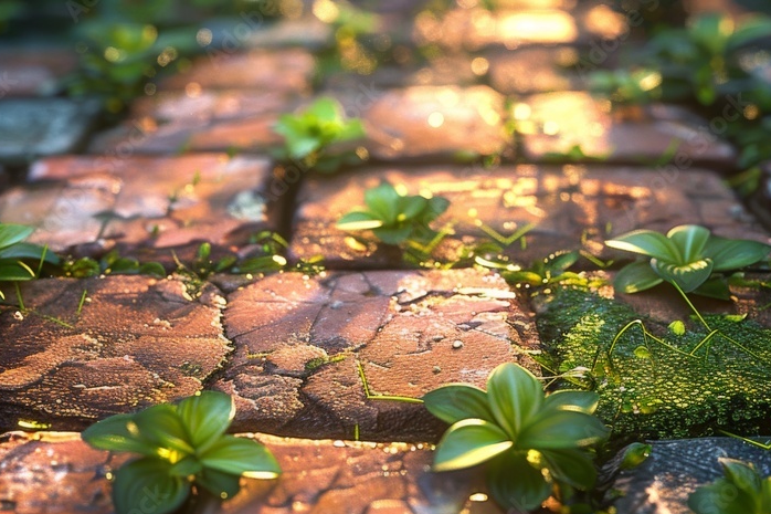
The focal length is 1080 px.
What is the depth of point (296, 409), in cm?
36.8
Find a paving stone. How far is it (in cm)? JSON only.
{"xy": [523, 207], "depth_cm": 49.3}
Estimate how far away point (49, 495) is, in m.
0.334
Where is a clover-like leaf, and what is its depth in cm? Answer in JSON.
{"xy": [470, 444], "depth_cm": 33.0}
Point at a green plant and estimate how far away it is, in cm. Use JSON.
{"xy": [178, 454], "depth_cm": 33.7}
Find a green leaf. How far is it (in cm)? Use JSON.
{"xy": [562, 431], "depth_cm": 33.1}
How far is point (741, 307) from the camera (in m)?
0.416
